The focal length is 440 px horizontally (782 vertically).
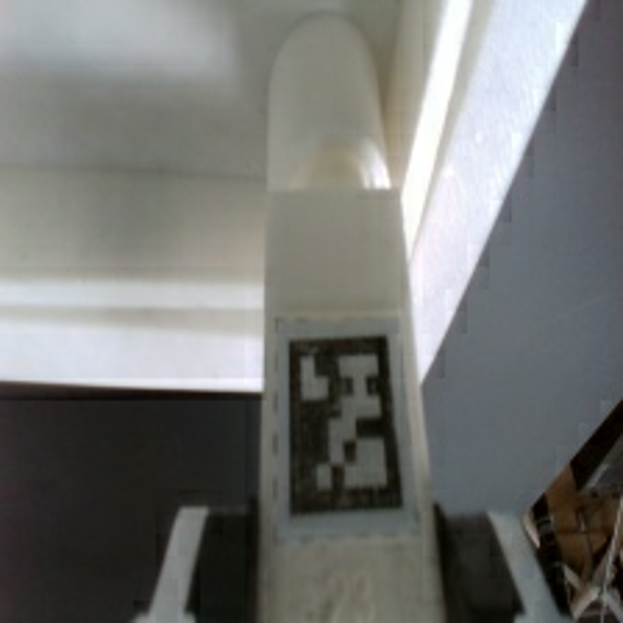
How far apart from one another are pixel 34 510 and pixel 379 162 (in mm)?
246

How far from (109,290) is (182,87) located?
0.131 ft

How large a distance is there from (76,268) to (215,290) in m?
0.040

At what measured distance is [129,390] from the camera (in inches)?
8.16

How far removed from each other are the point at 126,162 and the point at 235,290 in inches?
1.69

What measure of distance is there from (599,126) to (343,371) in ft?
0.416

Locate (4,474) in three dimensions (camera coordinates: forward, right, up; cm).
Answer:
(23.4, -16.6, -5.0)

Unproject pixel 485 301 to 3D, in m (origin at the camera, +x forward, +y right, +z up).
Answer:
(0.194, 0.075, 0.001)

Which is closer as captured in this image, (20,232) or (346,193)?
(346,193)

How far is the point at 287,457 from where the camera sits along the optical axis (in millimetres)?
72

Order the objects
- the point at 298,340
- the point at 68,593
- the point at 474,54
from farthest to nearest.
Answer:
the point at 68,593
the point at 474,54
the point at 298,340

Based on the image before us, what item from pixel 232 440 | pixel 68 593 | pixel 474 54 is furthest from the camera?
pixel 68 593

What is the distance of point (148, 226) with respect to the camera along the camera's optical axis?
0.138 m

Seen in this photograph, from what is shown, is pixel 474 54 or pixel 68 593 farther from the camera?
pixel 68 593

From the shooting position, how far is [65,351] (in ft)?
0.457

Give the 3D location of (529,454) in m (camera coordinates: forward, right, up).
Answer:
(0.271, 0.132, -0.051)

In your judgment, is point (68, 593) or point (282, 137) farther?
point (68, 593)

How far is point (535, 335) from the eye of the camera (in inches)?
8.25

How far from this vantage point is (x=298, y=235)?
8.4 centimetres

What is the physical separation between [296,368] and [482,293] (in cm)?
13.9

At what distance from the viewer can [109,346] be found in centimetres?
14.0

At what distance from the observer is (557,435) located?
0.263m

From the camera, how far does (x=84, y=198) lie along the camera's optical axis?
13.7 centimetres
